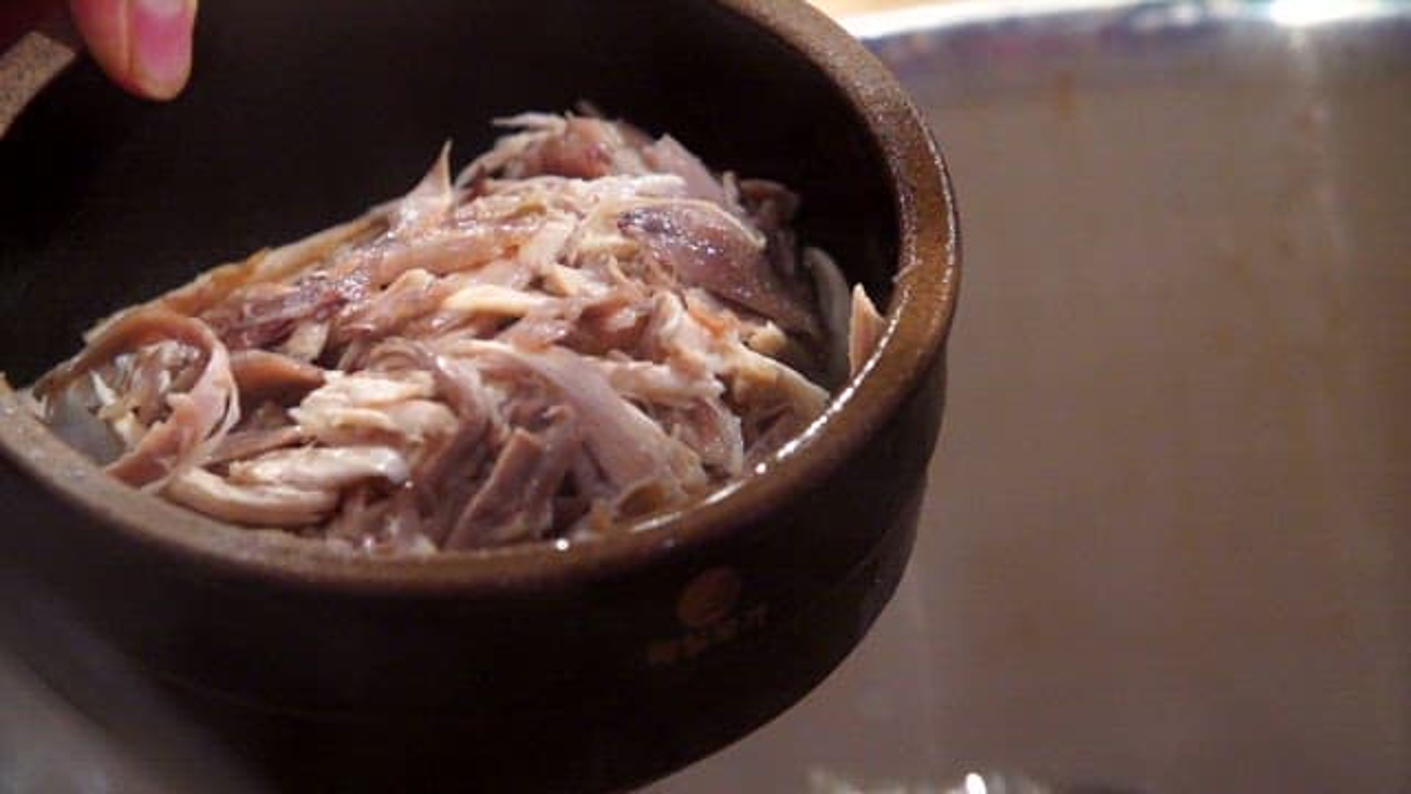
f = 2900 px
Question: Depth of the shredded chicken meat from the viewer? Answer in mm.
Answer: 416

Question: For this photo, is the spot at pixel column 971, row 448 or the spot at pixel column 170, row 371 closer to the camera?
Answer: spot at pixel column 170, row 371

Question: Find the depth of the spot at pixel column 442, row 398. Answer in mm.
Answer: 412

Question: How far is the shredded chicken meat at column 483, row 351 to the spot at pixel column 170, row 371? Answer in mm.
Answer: 49

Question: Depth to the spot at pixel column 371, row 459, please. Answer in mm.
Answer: 405

